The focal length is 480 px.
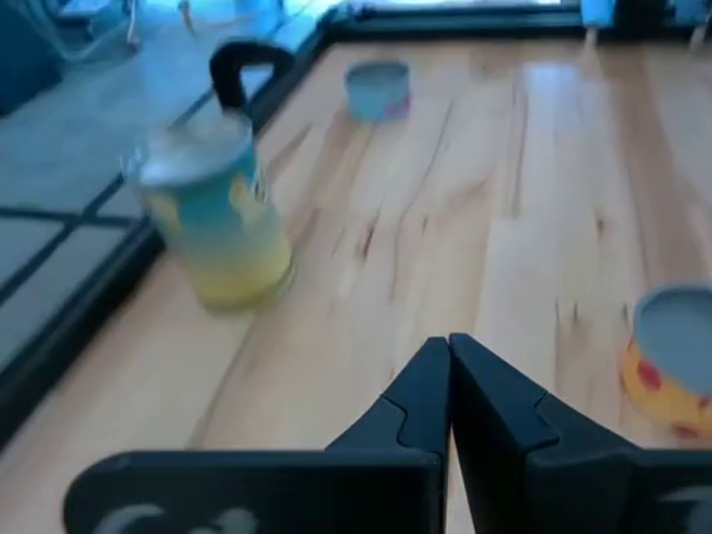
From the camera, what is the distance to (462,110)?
44.4 centimetres

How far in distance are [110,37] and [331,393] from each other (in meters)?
3.946

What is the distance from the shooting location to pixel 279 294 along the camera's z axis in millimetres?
309

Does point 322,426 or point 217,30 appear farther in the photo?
point 217,30

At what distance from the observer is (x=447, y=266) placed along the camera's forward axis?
30.4cm

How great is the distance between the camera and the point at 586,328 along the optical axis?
25.3cm

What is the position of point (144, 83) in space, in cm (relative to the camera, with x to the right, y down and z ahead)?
(-121.7, -106.2, 291.0)

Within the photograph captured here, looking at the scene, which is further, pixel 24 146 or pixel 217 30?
pixel 217 30

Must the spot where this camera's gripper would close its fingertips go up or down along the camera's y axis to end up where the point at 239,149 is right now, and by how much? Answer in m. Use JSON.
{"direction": "up", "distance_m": 0.080}

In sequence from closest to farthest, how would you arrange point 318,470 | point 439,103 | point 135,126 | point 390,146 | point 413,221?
point 318,470
point 413,221
point 390,146
point 439,103
point 135,126

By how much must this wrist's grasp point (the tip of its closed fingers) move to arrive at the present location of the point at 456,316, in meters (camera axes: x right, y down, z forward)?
(0.038, 0.009, 0.167)

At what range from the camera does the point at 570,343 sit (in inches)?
9.77

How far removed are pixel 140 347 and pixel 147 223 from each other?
0.343 ft

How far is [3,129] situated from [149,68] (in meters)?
0.844

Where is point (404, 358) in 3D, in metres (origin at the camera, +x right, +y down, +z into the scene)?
(0.027, 0.050, 0.260)

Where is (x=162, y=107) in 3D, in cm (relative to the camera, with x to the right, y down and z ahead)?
(-101.3, -84.1, 263.9)

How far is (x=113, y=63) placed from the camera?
3.217 meters

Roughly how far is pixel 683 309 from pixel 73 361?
334mm

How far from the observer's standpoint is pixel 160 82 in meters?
2.879

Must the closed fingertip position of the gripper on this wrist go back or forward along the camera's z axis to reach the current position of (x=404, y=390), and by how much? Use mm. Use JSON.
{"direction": "back", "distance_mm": 32}

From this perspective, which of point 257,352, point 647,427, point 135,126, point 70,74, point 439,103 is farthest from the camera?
point 70,74

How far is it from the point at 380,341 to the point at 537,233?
0.132 m

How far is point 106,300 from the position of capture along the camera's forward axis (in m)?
0.318

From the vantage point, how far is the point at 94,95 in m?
2.879

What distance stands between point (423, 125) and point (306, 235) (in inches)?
6.63

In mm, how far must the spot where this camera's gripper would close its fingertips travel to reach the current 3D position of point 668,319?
167

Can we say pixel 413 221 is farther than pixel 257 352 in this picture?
Yes
